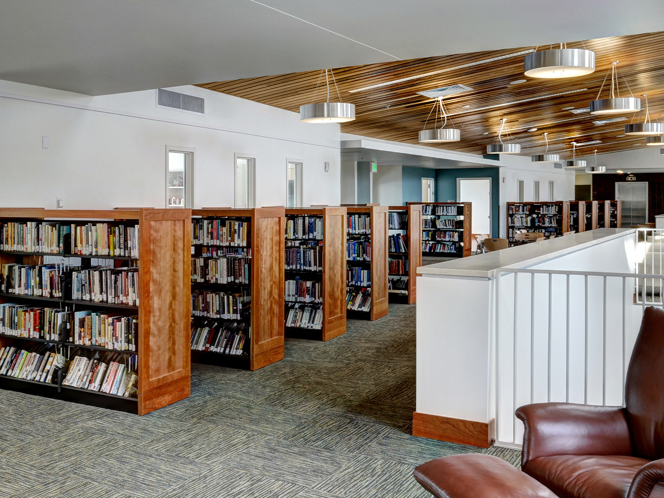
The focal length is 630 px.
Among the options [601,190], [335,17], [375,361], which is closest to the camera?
[335,17]

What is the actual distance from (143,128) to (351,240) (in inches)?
128

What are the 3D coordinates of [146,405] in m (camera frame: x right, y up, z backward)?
(-1.45, -1.22, -4.94)

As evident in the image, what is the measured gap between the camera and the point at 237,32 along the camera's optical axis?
14.4ft

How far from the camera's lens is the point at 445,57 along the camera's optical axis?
28.5 feet

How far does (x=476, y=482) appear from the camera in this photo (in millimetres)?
2262

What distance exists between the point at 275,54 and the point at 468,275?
7.71ft

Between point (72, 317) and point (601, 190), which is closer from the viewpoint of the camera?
point (72, 317)

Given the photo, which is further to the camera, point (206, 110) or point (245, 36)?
point (206, 110)

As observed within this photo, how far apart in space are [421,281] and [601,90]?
9691mm

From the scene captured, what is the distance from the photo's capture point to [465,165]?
807 inches

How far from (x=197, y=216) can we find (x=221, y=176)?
234 centimetres

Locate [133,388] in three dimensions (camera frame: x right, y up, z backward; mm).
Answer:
(-1575, -1103, -5028)

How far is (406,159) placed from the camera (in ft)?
54.7

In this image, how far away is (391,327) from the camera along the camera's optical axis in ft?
27.5

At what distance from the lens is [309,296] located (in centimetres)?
786

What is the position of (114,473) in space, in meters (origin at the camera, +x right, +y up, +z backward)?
(-1.31, -1.35, -3.82)

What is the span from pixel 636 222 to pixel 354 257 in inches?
918

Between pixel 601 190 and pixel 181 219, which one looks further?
pixel 601 190

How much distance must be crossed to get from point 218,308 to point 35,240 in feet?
6.07

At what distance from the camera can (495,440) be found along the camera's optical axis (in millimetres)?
4157

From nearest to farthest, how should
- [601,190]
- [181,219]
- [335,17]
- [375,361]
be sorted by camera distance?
[335,17], [181,219], [375,361], [601,190]

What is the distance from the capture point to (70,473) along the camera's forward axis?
3823 mm
